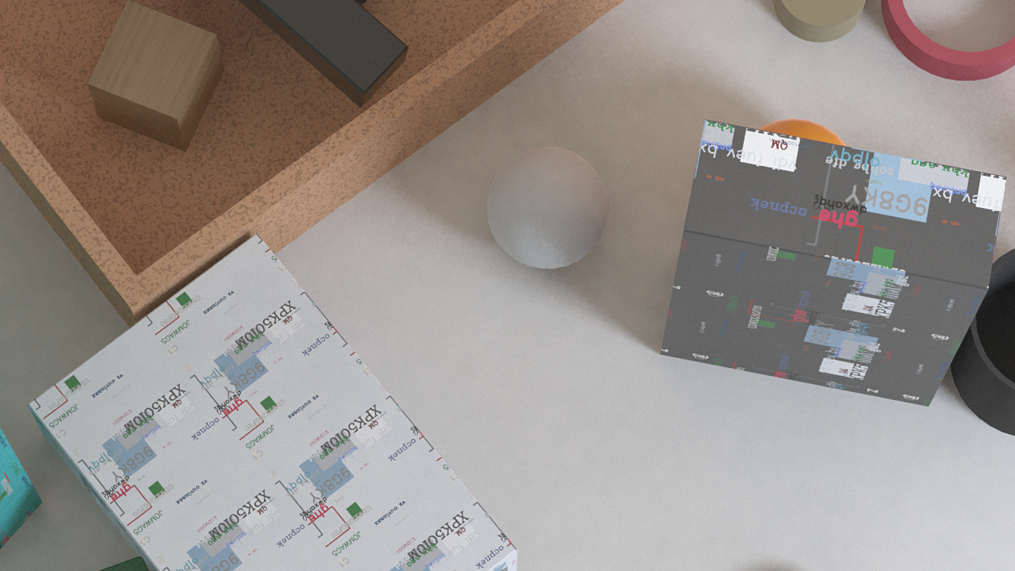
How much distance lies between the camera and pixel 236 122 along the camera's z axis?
1791mm

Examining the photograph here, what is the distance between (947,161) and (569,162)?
8.77 inches

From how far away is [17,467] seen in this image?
5.397 feet

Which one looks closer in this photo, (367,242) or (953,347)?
(953,347)

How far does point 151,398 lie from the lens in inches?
66.01

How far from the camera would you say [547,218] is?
171.2 cm

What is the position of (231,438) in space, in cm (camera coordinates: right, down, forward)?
(-14.4, 8.0, 167.1)

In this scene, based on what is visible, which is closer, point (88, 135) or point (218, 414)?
point (218, 414)

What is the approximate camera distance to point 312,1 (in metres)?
1.732

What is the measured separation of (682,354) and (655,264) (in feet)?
0.186

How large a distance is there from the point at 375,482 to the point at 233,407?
0.279 ft

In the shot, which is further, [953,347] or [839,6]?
[839,6]

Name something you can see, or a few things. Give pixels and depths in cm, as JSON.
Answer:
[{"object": "box", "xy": [830, 263], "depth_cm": 154.9}]

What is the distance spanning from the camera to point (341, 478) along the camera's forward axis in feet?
5.461

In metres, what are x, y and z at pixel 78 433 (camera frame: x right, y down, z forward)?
(-0.225, 0.078, 1.671)

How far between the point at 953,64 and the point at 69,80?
0.496m

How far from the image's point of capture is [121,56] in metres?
1.745

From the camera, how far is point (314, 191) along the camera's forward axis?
1.727 meters
